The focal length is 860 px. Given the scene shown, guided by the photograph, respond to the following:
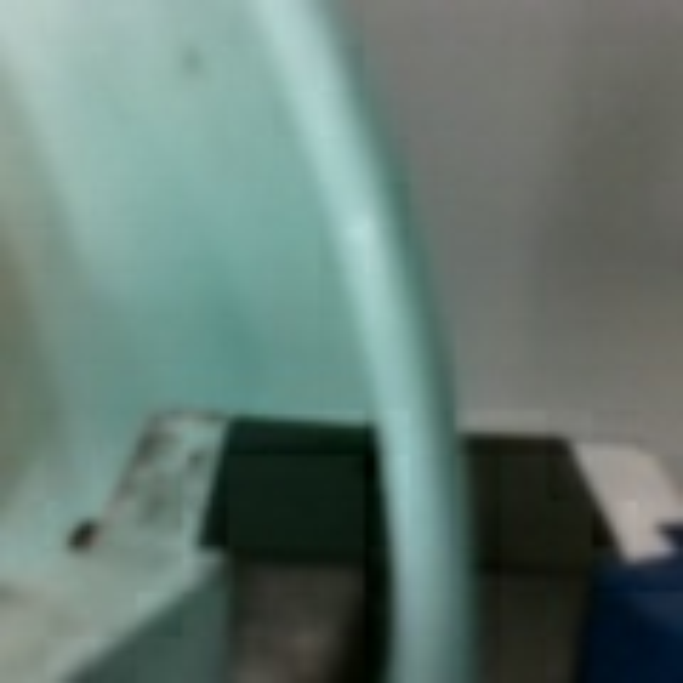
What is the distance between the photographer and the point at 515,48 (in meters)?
0.18

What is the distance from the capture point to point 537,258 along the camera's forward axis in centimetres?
18.6

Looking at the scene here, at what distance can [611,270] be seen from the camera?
7.22 inches

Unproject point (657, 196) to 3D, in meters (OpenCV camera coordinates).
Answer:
(0.059, -0.035, 0.178)

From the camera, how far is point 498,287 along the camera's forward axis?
0.19 m

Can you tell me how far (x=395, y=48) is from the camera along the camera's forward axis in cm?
18.2

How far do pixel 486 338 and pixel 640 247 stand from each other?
0.125 feet

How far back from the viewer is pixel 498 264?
0.19 metres

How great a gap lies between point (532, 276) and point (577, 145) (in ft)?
0.09

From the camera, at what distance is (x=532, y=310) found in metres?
0.19

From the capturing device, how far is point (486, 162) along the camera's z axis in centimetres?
18.3

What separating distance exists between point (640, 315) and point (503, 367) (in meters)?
0.03

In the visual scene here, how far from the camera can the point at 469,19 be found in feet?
0.58

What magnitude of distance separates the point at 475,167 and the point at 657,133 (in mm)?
37

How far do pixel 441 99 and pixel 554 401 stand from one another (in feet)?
0.23

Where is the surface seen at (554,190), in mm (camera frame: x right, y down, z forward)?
(39, -37, 181)

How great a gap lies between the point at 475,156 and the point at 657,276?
0.05m

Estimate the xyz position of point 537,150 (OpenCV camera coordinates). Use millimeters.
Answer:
(35, -45, 181)
